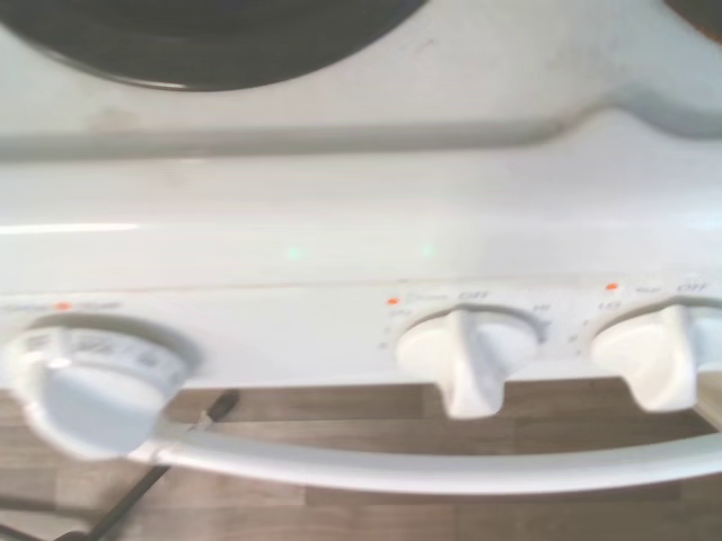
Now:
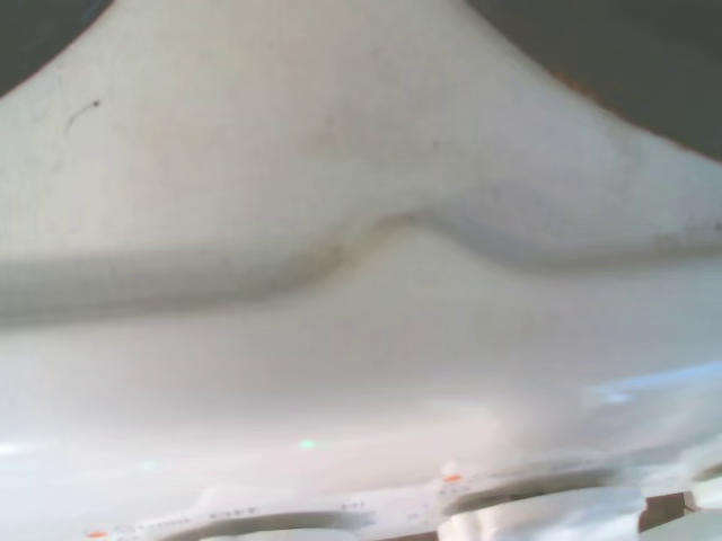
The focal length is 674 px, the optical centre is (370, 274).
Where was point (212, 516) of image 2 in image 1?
[460, 296]
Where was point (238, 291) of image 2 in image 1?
[503, 146]
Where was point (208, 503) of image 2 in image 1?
[467, 277]
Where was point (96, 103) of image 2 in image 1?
[431, 41]
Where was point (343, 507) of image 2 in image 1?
[535, 309]
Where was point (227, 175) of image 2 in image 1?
[498, 82]
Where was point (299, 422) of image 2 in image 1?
[538, 214]
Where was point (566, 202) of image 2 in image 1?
[701, 106]
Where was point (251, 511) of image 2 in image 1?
[483, 295]
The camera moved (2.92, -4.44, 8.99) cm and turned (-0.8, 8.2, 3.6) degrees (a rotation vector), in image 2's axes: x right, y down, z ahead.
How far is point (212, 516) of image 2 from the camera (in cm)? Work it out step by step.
In image 1: (460, 296)
Lens distortion: small
Without the rotation = (460, 296) rotated by (0.8, -8.2, -3.6) degrees = (364, 284)
Disparity in y = 284 − 516 = -232 px
Pixels from centre = 284 − 274 = 10 px
Depth = (focal length × move down − pixels from centre × move ahead) ÷ disparity = (674 × (-4.44) − 10 × 8.99) ÷ (-232) = (-2992.56 − 89.9) ÷ (-232) = -3082.46 ÷ (-232) = 13.3 cm
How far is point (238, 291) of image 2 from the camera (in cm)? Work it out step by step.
In image 1: (503, 146)
Lens distortion: small
Without the rotation = (503, 146) rotated by (0.8, -8.2, -3.6) degrees = (397, 133)
Disparity in x = 397 − 238 = 159 px
Pixels from centre = 397 − 370 = 27 px
Depth = (focal length × move right − pixels from centre × move ahead) ÷ disparity = (674 × 2.92 − 27 × 8.99) ÷ 159 = (1968.08 − 242.73) ÷ 159 = 1725.35 ÷ 159 = 10.9 cm
